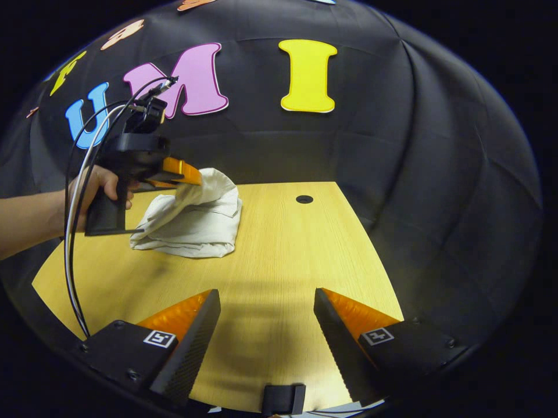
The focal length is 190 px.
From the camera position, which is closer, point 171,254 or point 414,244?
point 171,254

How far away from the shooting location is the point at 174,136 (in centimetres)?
52.0

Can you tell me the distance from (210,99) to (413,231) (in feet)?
2.814

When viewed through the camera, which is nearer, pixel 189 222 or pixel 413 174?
pixel 189 222

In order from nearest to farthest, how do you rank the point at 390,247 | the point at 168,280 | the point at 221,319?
the point at 221,319 < the point at 168,280 < the point at 390,247

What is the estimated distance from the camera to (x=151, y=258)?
380 millimetres

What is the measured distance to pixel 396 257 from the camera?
2.111 feet

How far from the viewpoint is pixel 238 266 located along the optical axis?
1.237 ft

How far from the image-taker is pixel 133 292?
281 mm

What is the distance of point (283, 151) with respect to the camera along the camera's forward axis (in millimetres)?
609

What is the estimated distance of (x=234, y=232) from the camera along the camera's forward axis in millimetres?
445

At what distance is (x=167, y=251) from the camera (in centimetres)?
40.3

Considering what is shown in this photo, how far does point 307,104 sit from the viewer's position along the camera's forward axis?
1.583ft

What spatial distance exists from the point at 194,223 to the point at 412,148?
2.476 feet

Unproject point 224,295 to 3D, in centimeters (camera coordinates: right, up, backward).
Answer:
(-10.2, -18.9, -30.9)

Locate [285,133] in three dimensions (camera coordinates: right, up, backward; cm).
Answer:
(2.3, 27.7, -56.0)

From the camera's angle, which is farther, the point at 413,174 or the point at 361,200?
the point at 361,200

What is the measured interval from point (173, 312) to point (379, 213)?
2.630ft

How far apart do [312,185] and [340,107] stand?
343 millimetres

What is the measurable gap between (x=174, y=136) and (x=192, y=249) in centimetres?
43.9

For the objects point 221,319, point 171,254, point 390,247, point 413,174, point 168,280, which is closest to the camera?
point 221,319

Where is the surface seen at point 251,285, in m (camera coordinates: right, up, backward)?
(-0.051, -0.170, -0.334)

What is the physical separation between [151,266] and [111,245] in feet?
0.755
